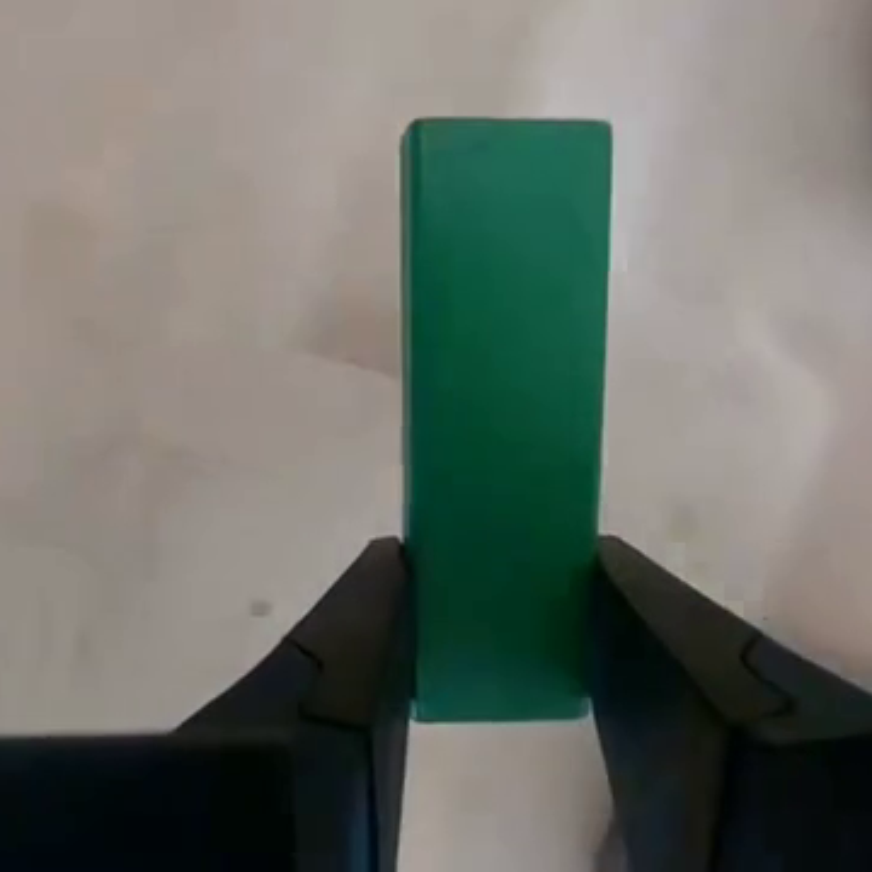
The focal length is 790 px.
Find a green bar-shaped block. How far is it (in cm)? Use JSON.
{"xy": [507, 180], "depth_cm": 8.8}
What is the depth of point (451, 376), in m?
0.09
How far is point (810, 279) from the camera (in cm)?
26.8
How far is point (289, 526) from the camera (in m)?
0.27
